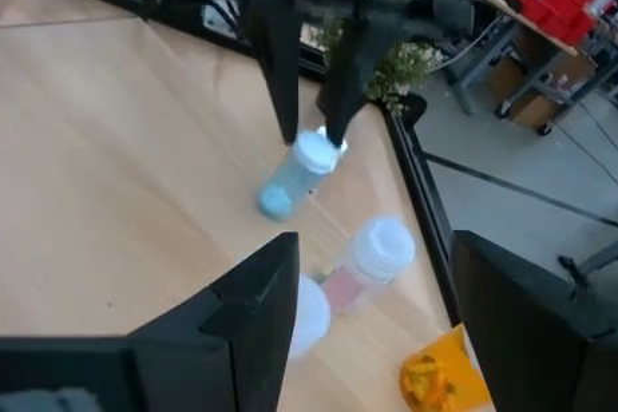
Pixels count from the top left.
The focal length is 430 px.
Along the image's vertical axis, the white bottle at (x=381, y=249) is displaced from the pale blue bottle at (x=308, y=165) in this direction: down.
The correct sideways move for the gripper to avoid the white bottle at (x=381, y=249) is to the left.
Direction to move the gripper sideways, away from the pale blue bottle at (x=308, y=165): right.
